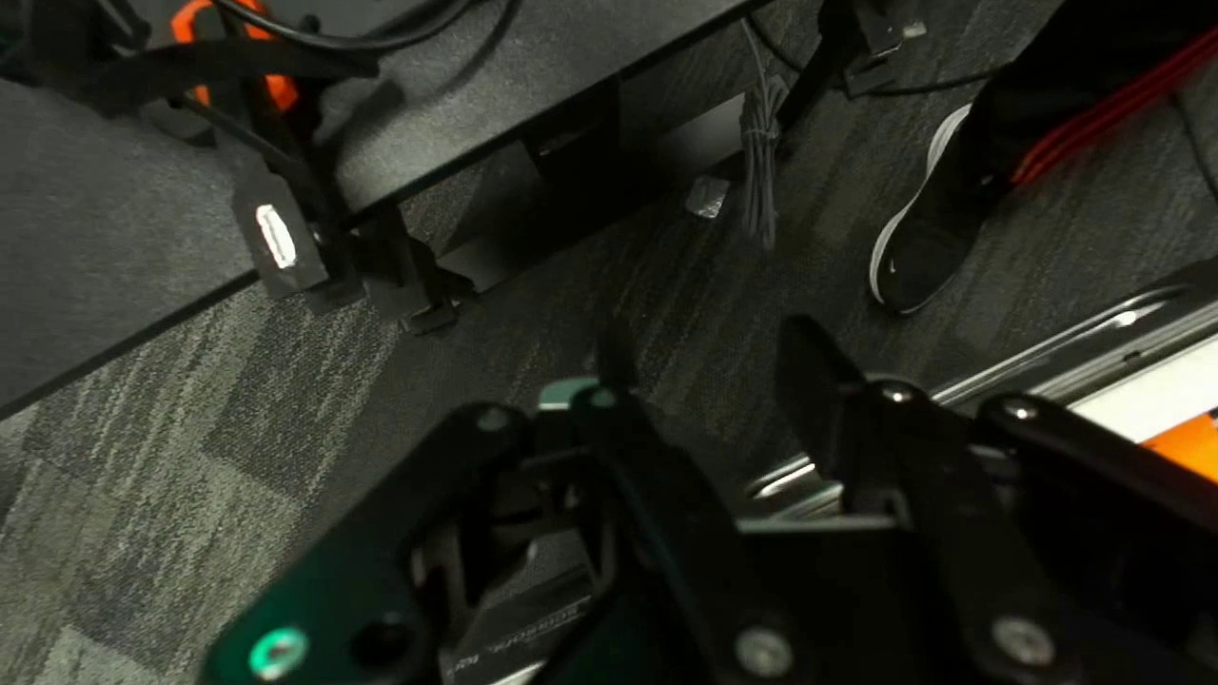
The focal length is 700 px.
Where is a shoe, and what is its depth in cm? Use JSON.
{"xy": [928, 236], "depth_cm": 107.3}
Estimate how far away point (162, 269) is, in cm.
32.8
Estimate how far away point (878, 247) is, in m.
1.098
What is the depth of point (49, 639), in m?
1.202
